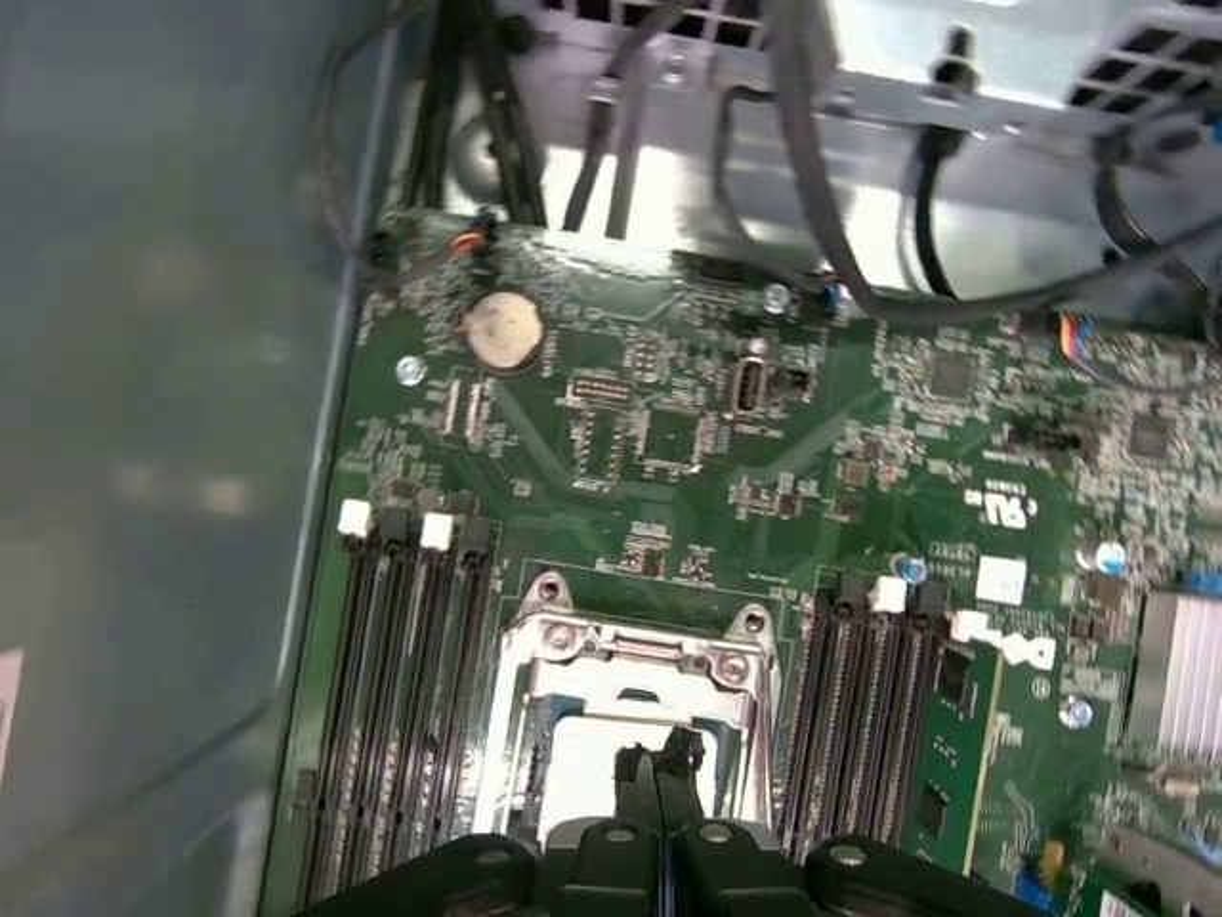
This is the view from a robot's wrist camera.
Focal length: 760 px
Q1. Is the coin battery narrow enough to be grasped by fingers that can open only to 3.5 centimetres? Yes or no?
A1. yes

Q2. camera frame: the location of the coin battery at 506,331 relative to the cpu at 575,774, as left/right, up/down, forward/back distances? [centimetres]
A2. left by 1.8 centimetres, up by 11.6 centimetres, forward by 0.5 centimetres

